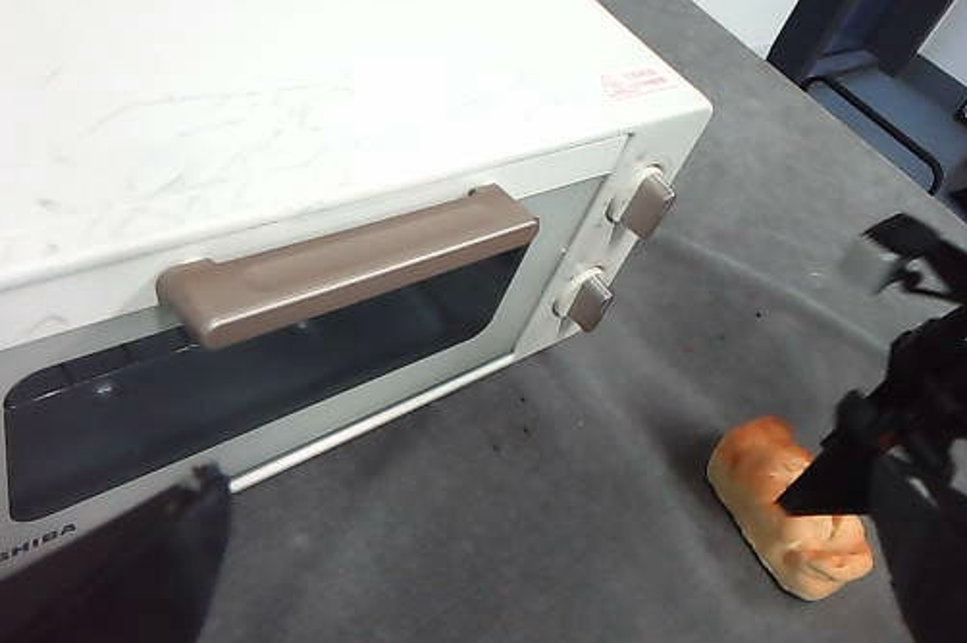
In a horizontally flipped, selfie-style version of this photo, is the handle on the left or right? Right.
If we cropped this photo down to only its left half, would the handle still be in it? Yes.
